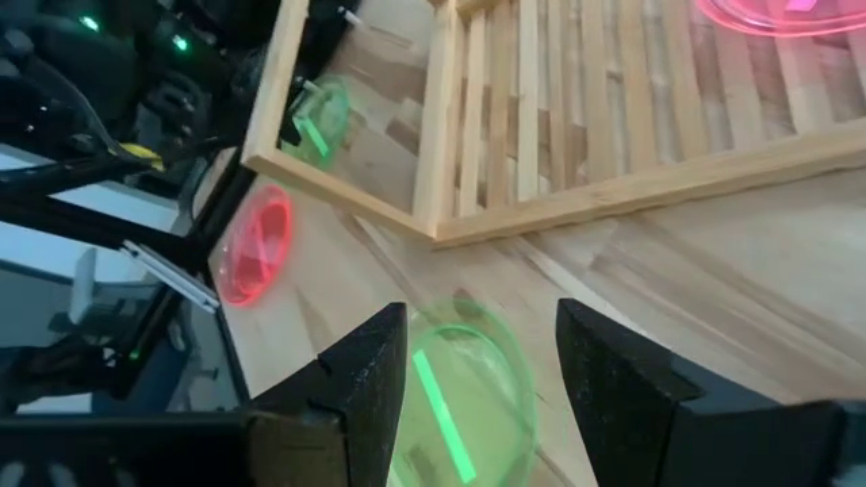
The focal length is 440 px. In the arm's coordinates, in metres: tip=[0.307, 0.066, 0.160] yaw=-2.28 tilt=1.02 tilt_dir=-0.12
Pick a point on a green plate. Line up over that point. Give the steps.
Green plate: at (464, 445)
Going straight down, the gripper lands at: (686, 381)
Offset right in the image ≈ -0.145 m
Offset up in the image ≈ -0.032 m
Image right, in the arm's axes = (cos(yaw), sin(yaw)) = (cos(-2.28), sin(-2.28)) = (-0.651, -0.759)
Image up, in the arm's axes = (-sin(yaw), cos(yaw)) = (0.759, -0.651)
Move = offset right × image right + offset up × image up = -0.145 × (-0.651, -0.759) + (-0.032) × (0.759, -0.651) = (0.070, 0.131) m
Target = tip + move = (0.307, 0.066) + (0.070, 0.131) = (0.377, 0.197) m
Distance to move = √(0.070² + 0.131²) = 0.149 m
Lined up already (within 0.02 m)? 0.149 ≥ 0.02, so no
